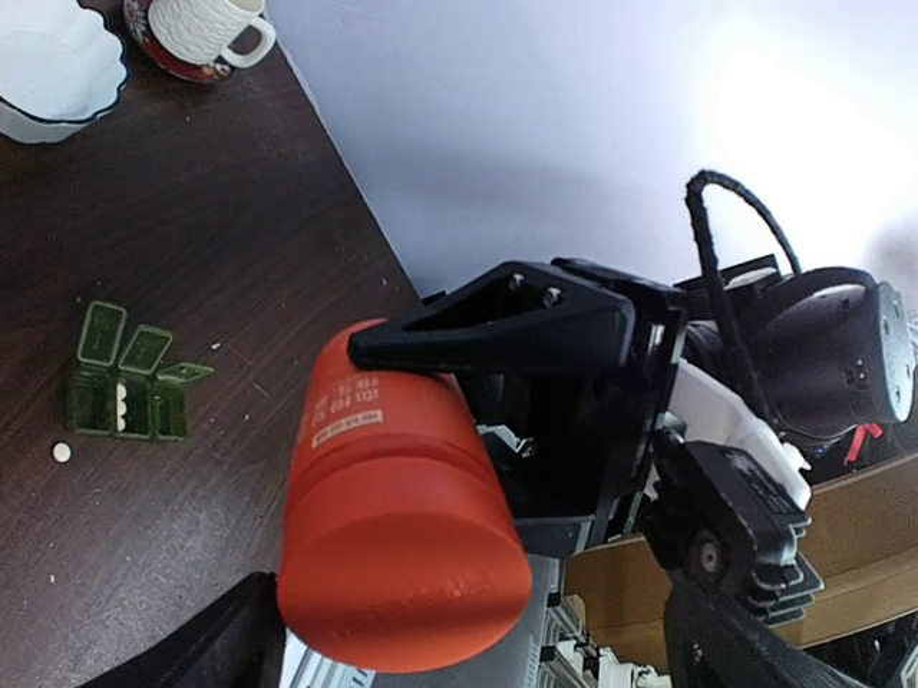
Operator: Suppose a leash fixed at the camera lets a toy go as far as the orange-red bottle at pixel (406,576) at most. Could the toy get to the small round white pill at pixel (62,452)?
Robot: No.
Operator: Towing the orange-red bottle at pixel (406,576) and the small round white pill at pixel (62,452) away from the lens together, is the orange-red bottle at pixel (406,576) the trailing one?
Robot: Yes.
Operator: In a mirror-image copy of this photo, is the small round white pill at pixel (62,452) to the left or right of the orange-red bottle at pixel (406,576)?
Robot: Right.
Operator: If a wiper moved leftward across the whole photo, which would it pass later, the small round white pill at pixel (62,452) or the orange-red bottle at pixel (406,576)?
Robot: The small round white pill.
